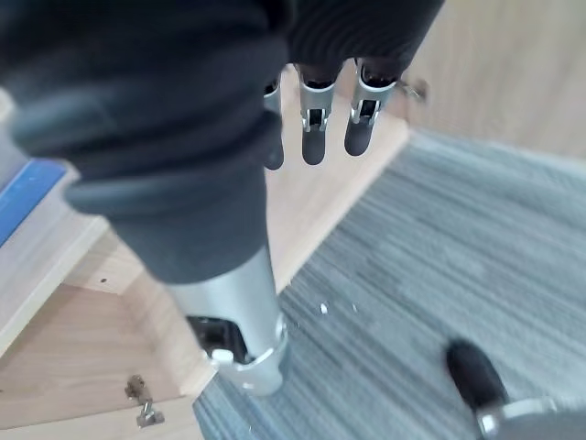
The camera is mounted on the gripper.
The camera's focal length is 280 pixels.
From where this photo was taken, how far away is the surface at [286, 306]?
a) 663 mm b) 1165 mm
a)
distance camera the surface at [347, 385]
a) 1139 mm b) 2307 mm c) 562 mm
c)
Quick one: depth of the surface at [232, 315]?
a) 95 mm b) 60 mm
b)
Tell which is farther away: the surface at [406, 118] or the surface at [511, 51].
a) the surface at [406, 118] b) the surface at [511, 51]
a)
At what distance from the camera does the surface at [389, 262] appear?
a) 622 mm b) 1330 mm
a)
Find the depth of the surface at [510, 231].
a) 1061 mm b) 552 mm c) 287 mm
b)
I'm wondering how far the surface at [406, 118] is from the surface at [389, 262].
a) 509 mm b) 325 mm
b)
